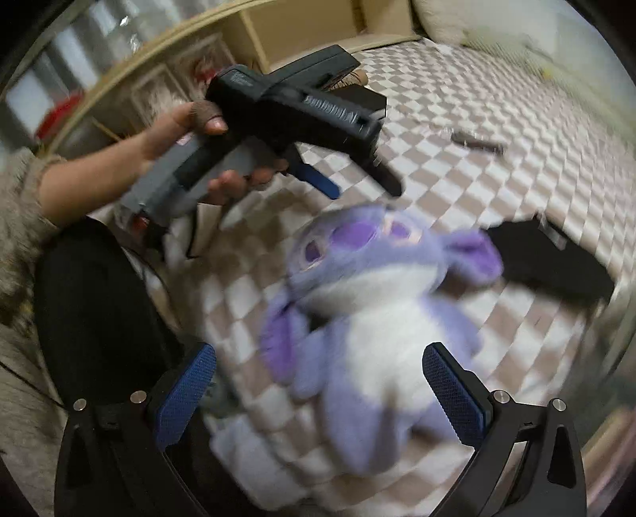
Which is closer to the camera if you compare the spot at (393,183) and the spot at (422,143)?
a) the spot at (422,143)
b) the spot at (393,183)
Answer: b) the spot at (393,183)
What's the distance to the spot at (218,103) from the camera position?
a) 5in
b) 14in
c) 3in
d) 9in
Answer: a) 5in
Find the depth of the spot at (470,265).
a) 8in
b) 5in
c) 14in
Answer: a) 8in
Where along the depth axis is the spot at (197,325), counting from the camera?
a) 5in
b) 10in
c) 48in
d) 22in
Answer: b) 10in
How far back from the lens is the spot at (181,164)?
a) 22in
b) 5in
c) 44in
d) 11in
Answer: b) 5in
From this vantage point, how far off is the spot at (257,218)?
a) 12in
b) 23in
Answer: a) 12in
